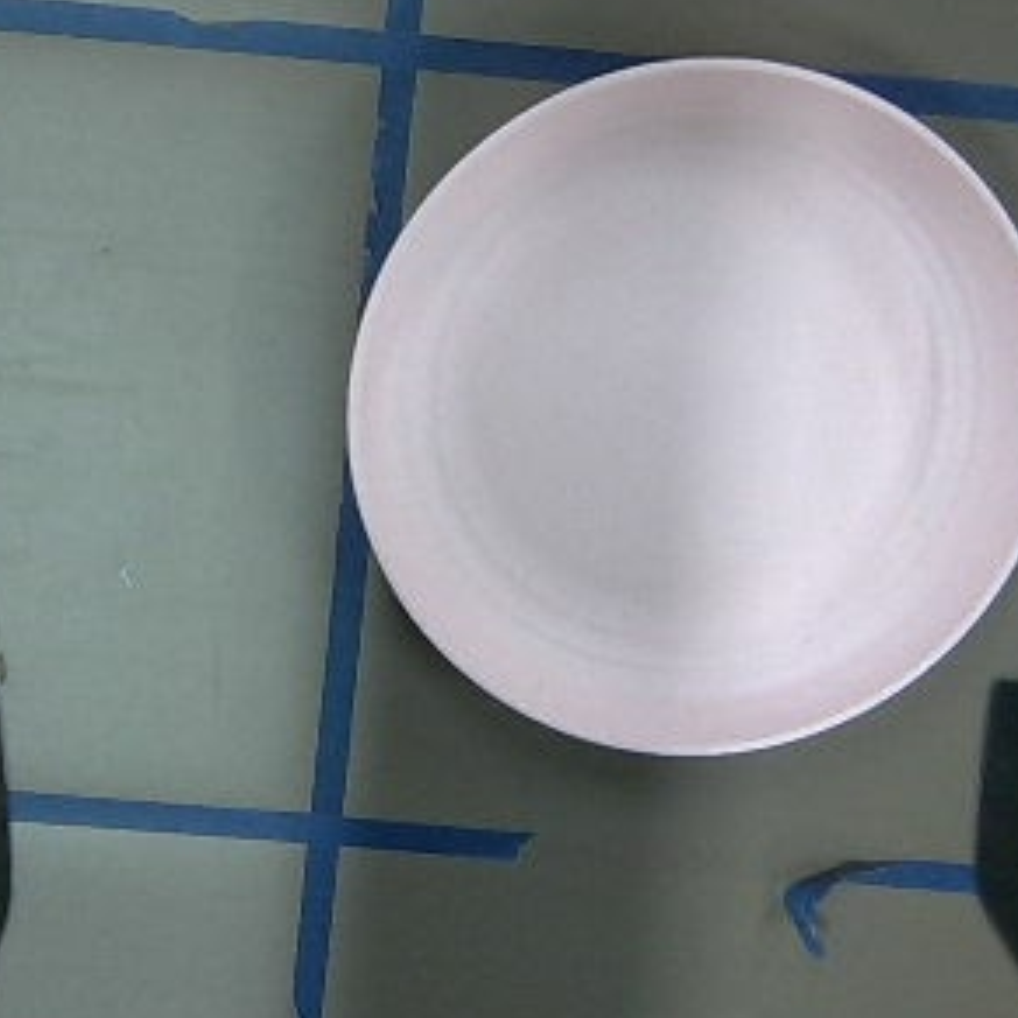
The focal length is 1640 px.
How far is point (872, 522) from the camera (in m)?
0.479
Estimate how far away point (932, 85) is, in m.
0.462
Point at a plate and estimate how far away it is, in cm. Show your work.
Location: (704, 362)
Edge pixels: (703, 61), (703, 750)
Size in the image = 750 - 61 = 689 px
Physical size: about 19.7 cm
Depth = focal length * physical size / size in the image = 1640 * 19.7 / 689 = 46.9 cm
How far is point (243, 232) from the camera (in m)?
0.467
